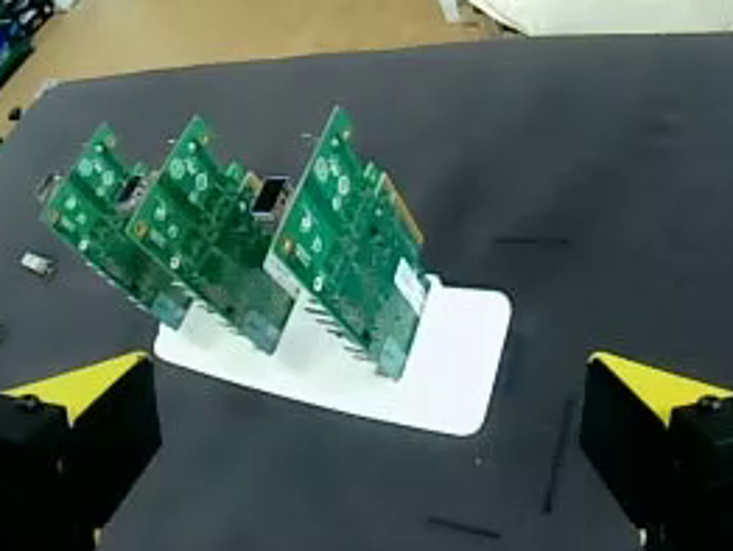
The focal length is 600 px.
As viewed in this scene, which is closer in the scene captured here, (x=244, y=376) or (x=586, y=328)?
(x=586, y=328)

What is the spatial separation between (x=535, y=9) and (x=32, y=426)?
1.147 meters

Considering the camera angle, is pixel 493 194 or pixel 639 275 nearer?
pixel 639 275

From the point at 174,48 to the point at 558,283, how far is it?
245.5 centimetres

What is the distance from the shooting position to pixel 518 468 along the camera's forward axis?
0.257 meters

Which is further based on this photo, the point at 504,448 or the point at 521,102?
the point at 521,102

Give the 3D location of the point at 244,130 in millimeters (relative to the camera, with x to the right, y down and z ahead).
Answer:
(-106, -124, 494)

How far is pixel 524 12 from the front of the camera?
3.358 ft

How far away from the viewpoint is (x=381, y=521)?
270 millimetres

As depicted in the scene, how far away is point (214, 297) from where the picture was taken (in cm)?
27.2

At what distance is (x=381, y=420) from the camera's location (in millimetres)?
300

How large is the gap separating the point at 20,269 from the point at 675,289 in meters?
0.565

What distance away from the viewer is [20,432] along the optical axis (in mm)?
68

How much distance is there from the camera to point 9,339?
1.559 feet

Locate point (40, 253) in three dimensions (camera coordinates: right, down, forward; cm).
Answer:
(-32.5, -0.9, 52.9)

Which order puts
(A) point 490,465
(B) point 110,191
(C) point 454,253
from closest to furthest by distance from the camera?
(A) point 490,465 → (B) point 110,191 → (C) point 454,253

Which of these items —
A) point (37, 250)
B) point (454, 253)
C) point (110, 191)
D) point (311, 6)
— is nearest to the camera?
point (110, 191)

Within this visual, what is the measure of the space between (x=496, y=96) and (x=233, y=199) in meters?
0.212

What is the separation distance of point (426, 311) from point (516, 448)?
90mm

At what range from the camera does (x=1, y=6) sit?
122.36 inches

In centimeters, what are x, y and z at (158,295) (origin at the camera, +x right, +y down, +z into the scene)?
(-12.1, 1.5, 33.2)

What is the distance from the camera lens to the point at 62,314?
0.459 metres

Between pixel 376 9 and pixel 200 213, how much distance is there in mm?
1857
